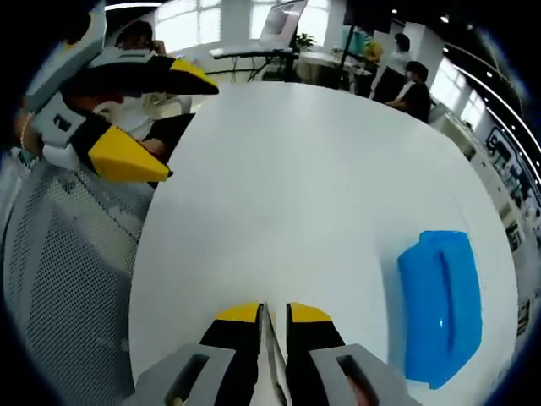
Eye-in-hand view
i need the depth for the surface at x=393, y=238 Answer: ~7.2 in
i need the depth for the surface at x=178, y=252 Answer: ~6.3 in
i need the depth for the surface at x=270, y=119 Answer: ~11.9 in
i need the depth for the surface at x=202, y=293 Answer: ~5.6 in
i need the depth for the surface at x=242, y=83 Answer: ~17.4 in
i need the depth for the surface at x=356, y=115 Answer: ~14.3 in
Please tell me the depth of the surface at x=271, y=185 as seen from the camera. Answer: ~8.3 in
